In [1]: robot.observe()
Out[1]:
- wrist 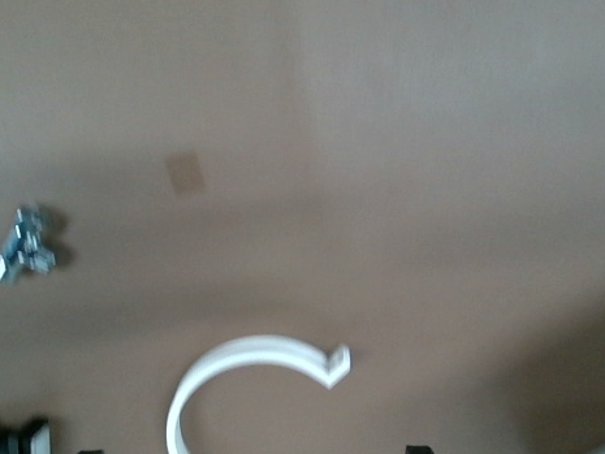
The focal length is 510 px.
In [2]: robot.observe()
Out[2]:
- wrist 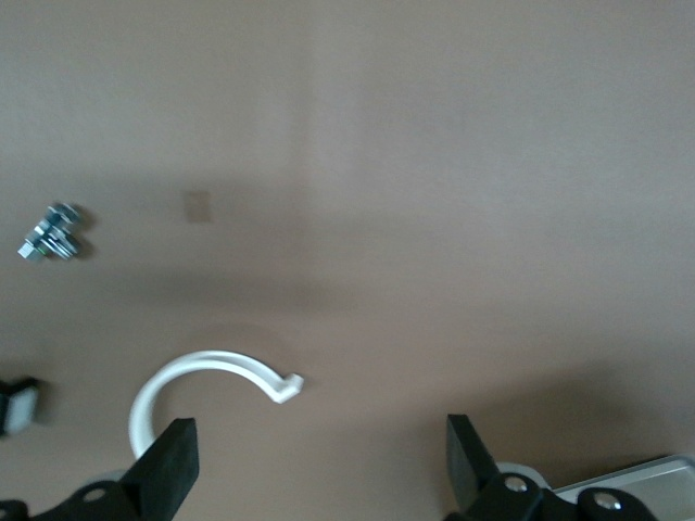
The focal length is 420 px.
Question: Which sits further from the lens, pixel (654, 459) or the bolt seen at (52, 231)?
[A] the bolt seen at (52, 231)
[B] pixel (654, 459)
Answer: B

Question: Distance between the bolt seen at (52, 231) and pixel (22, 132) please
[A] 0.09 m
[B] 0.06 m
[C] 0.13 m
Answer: A

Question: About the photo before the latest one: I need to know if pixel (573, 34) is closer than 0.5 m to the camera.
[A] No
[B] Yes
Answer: B

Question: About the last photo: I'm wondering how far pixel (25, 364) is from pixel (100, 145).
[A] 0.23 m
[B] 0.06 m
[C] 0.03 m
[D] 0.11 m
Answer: A

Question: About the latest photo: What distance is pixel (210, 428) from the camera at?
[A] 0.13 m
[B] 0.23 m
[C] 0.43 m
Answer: C

